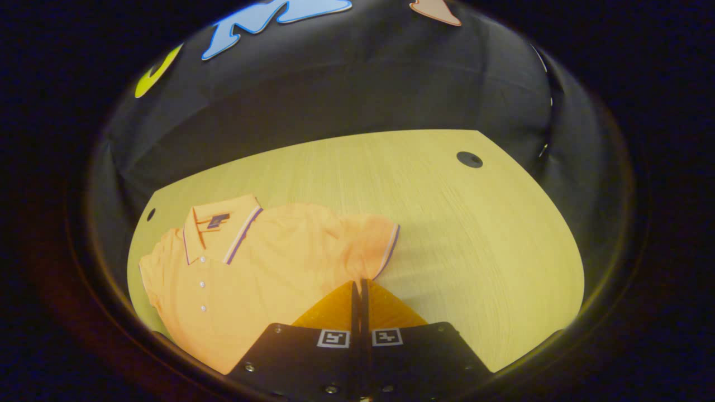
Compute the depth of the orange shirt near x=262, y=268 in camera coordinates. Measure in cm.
Looks like 17.3cm.
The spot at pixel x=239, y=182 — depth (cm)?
29.1cm.
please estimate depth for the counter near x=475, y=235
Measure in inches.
About 6.9in.
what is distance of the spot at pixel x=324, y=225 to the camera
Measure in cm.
20.9cm, roughly.
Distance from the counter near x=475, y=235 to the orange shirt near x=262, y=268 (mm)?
About 250mm apart.
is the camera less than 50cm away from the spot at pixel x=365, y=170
yes
